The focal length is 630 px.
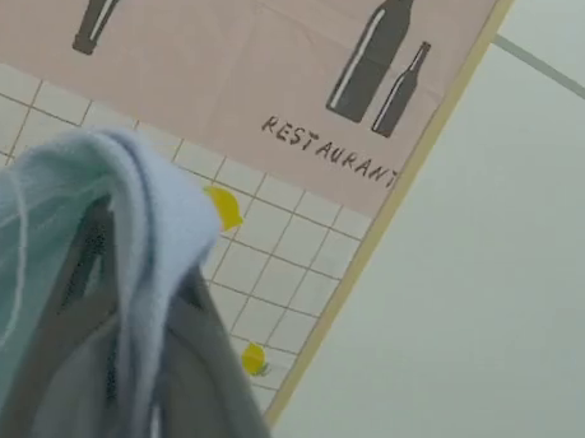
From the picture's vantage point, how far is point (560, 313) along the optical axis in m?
1.230

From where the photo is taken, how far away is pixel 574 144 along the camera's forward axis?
1.099 metres

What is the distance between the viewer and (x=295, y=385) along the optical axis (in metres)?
0.777

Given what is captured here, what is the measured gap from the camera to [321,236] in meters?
0.711

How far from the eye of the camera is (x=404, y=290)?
104.6cm

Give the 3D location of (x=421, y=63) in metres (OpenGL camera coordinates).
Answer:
(0.127, 0.162, -0.692)

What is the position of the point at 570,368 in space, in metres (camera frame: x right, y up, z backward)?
(0.477, -0.263, -1.300)

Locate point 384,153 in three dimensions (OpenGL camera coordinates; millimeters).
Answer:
(92, 71, -709)

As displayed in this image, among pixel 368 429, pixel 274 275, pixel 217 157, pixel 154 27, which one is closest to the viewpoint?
pixel 154 27

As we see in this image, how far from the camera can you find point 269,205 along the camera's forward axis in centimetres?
66.7

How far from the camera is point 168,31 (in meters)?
0.551

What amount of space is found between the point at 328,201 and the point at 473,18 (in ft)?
0.781

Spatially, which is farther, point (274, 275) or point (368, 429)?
point (368, 429)

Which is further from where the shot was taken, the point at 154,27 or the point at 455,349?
the point at 455,349

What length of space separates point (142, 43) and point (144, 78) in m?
0.032

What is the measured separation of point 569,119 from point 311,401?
580 millimetres

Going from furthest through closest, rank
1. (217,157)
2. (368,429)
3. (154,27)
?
1. (368,429)
2. (217,157)
3. (154,27)

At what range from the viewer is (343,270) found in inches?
29.34

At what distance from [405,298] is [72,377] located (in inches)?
39.65

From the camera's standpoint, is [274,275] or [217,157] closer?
[217,157]

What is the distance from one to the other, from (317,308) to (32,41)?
1.423 ft

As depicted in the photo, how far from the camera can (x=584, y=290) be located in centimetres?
123.6

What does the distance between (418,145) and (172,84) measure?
288 millimetres
